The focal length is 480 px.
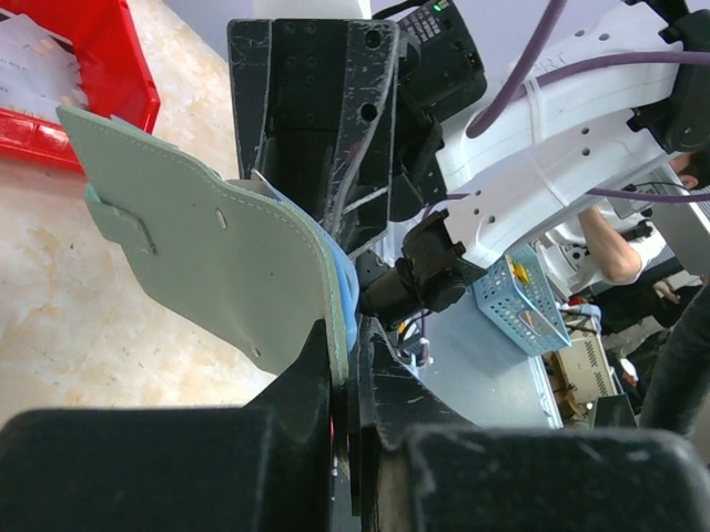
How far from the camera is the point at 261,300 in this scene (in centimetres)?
16.9

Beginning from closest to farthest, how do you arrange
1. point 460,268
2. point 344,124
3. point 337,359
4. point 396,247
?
point 337,359, point 344,124, point 460,268, point 396,247

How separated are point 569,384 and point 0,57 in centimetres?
318.6

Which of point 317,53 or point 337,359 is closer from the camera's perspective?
point 337,359

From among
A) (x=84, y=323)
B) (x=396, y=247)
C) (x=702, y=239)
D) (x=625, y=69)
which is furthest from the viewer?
(x=702, y=239)

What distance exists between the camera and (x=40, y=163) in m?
0.313

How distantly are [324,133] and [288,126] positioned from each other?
1.7 cm

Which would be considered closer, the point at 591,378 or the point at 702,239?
the point at 702,239

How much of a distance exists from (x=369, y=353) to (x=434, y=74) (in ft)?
0.764

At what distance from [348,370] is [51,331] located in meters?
0.261

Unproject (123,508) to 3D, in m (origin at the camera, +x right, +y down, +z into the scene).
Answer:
(-0.015, 0.016, 0.031)

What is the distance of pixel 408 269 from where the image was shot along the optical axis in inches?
21.22

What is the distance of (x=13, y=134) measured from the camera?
11.57 inches

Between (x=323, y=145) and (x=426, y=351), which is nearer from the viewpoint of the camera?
(x=323, y=145)

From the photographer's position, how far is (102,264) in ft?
1.116

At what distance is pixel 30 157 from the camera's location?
0.306 meters

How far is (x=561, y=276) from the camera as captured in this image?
4.967 ft

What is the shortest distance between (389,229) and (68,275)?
53.3cm

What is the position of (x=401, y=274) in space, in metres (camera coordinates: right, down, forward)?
(0.053, 0.010, 0.550)

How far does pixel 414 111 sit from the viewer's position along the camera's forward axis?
0.309 metres

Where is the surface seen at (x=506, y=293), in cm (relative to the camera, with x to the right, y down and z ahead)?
(27.6, 5.0, 87.5)

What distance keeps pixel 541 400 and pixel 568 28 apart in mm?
642

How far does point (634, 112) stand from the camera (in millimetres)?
387
